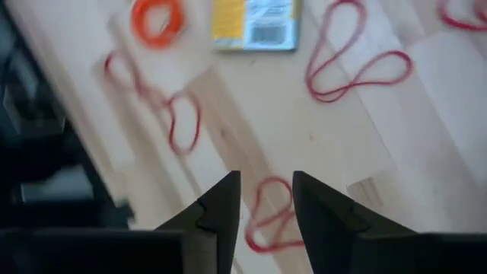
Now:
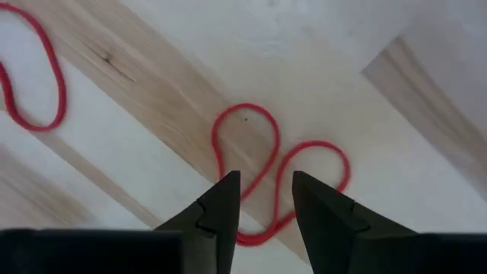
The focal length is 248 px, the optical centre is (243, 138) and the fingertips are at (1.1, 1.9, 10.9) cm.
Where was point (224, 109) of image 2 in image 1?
[269, 177]
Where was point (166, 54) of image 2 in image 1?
[250, 141]
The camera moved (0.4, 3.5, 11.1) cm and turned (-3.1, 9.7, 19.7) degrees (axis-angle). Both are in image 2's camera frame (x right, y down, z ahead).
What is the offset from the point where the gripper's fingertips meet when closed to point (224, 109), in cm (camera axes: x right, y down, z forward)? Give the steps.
Match in image 1: (269, 177)
Lens distortion: small
Corrected for the turn = (269, 177) rotated by (3.1, -9.7, -19.7) degrees = (237, 160)
Parallax in y = 160 - 109 = 51 px
Pixels from centre = 160 - 138 = 22 px
Depth = (focal length × move down - pixels from centre × move ahead) / parallax = (248 × 3.5 - 22 × 11.1) / 51 = (868 - 244.2) / 51 = 623.8 / 51 = 12.2 cm
Right of the camera = (x - centre x) × depth / focal length = (224 - 243) × 12.2 / 248 = -0.9 cm
Down from the camera = (y - centre y) × depth / focal length = (109 - 138) × 12.2 / 248 = -1.4 cm
Offset = (right, down, depth) - fingertips = (-0.9, -1.4, 12.2) - (1.1, 1.9, 10.9) = (-2.0, -3.3, 1.3) cm
Would the fingertips close on that exact spot? no
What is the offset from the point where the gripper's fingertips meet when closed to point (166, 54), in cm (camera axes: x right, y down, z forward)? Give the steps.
Match in image 1: (250, 141)
Lens distortion: small
Corrected for the turn = (250, 141) rotated by (3.1, -9.7, -19.7) degrees = (207, 132)
Parallax in y = 132 - 54 = 78 px
Pixels from centre = 132 - 138 = -6 px
Depth = (focal length × move down - pixels from centre × move ahead) / parallax = (248 × 3.5 - (-6) × 11.1) / 78 = (868 - (-66.6)) / 78 = 934.6 / 78 = 12.0 cm
Right of the camera = (x - centre x) × depth / focal length = (166 - 243) × 12.0 / 248 = -3.7 cm
Down from the camera = (y - centre y) × depth / focal length = (54 - 138) × 12.0 / 248 = -4.1 cm
Offset = (right, down, depth) - fingertips = (-3.7, -4.1, 12.0) - (1.1, 1.9, 10.9) = (-4.8, -6.0, 1.1) cm
Would the fingertips close on that exact spot? no
